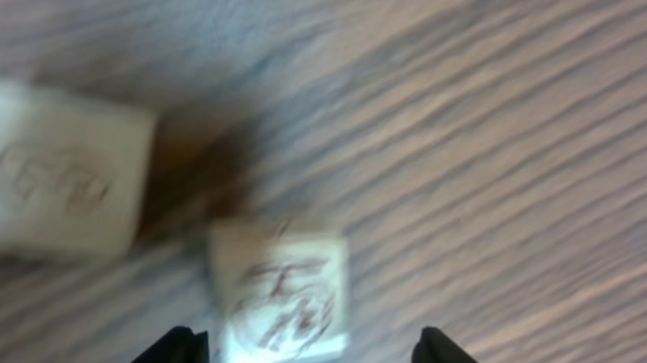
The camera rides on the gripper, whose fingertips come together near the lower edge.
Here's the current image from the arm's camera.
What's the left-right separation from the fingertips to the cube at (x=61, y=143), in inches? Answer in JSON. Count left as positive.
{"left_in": 1.7}
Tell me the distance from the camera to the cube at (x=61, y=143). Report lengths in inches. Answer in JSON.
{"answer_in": 3.2}
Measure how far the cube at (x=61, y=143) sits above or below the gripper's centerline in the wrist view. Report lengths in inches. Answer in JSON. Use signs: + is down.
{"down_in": -1.8}
